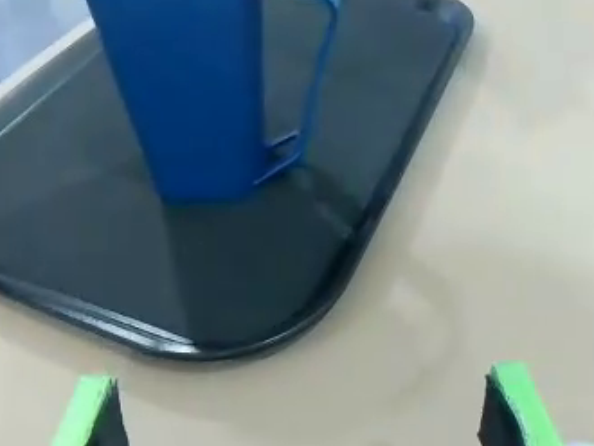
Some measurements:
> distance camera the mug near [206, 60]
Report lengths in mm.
256
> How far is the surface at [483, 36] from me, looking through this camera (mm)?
425
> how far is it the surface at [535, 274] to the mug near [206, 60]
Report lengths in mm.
164
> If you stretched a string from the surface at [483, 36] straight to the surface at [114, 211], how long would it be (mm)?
274
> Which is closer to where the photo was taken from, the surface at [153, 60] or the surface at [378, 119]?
surface at [153, 60]
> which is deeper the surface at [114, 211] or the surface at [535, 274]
surface at [114, 211]
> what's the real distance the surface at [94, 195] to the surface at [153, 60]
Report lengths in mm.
101
